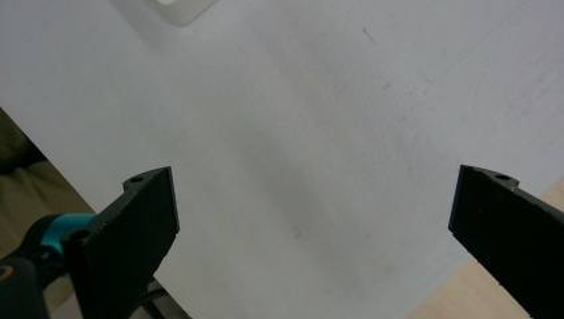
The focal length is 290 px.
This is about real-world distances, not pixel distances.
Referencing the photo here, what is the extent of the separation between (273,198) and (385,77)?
123 millimetres

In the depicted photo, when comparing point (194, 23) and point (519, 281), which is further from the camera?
point (194, 23)

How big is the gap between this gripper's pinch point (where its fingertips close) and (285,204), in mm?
105

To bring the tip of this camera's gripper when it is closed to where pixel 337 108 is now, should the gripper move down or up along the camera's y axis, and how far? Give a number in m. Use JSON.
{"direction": "up", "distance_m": 0.044}

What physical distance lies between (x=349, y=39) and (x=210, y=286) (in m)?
0.210

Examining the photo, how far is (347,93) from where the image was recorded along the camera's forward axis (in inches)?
8.48

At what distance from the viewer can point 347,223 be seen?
8.47 inches

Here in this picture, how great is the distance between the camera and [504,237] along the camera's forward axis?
0.076 m

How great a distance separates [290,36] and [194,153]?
0.365 feet

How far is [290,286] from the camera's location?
21.3 centimetres

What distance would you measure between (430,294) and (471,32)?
0.665ft

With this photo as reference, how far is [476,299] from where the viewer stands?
0.234m

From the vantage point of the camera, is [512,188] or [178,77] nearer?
[512,188]

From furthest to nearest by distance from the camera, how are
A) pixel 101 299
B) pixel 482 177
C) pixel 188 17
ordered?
pixel 188 17, pixel 482 177, pixel 101 299

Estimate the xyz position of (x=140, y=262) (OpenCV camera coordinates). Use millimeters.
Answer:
(-37, 27, 76)

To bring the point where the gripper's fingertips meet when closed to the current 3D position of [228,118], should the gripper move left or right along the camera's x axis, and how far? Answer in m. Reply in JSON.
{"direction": "left", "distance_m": 0.048}

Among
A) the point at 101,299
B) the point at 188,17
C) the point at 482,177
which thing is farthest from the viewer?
the point at 188,17

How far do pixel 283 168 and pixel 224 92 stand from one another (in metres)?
0.071

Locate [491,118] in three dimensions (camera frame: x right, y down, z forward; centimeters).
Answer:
(16.1, -3.1, 22.0)

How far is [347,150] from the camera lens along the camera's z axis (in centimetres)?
21.5

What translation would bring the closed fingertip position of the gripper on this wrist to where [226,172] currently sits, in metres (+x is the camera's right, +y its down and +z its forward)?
(-0.049, 0.003, 0.099)

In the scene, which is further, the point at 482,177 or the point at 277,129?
the point at 277,129

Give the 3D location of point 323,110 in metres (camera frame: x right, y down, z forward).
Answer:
(0.031, -0.036, 0.215)

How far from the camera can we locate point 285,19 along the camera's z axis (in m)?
0.214

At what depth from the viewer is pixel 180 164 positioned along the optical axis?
210mm

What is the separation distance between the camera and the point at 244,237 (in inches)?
8.34

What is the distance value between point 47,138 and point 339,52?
222mm
